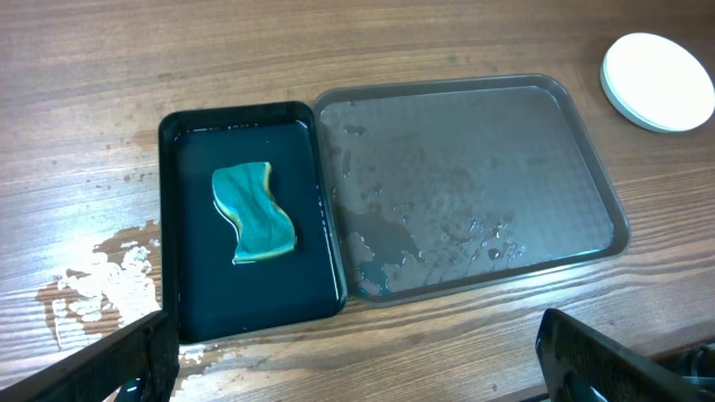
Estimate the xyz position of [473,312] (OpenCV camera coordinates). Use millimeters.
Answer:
(138, 133, 435)

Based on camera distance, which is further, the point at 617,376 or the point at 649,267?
the point at 649,267

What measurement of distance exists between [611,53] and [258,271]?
2.092 feet

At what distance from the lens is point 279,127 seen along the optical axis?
0.48 meters

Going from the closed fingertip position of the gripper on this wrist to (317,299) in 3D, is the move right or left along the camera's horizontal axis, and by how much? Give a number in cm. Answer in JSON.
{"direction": "left", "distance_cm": 4.5}

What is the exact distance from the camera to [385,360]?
40.4cm

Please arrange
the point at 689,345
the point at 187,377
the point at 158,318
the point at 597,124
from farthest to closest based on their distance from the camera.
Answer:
the point at 597,124 > the point at 689,345 > the point at 187,377 > the point at 158,318

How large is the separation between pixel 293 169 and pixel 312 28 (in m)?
0.24

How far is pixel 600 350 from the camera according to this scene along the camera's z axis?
7.1 cm

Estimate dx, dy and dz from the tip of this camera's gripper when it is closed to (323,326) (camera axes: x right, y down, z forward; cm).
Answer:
(-3.8, 10.7, 31.3)

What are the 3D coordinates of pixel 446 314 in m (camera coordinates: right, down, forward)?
(0.105, 0.134, 0.430)

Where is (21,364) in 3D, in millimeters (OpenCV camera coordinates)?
(-336, 163, 359)

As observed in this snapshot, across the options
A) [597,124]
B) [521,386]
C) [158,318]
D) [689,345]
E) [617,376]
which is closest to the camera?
[617,376]

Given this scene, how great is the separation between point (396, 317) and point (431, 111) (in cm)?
29.4

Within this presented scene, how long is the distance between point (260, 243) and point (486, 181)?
0.31 metres

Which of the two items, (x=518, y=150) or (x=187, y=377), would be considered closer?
(x=187, y=377)

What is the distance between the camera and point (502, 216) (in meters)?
0.48

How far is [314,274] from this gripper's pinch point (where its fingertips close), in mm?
335

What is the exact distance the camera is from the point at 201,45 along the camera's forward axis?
521 millimetres

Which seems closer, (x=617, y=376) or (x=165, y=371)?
(x=617, y=376)

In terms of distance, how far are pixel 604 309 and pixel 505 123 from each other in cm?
28.3

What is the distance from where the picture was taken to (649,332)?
455 millimetres

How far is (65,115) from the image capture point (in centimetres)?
45.6

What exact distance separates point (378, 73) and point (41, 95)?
0.45 m

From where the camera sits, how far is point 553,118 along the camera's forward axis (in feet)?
1.81

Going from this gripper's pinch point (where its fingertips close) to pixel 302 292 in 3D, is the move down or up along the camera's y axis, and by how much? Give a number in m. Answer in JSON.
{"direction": "down", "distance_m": 0.069}

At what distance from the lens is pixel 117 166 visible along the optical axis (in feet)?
1.45
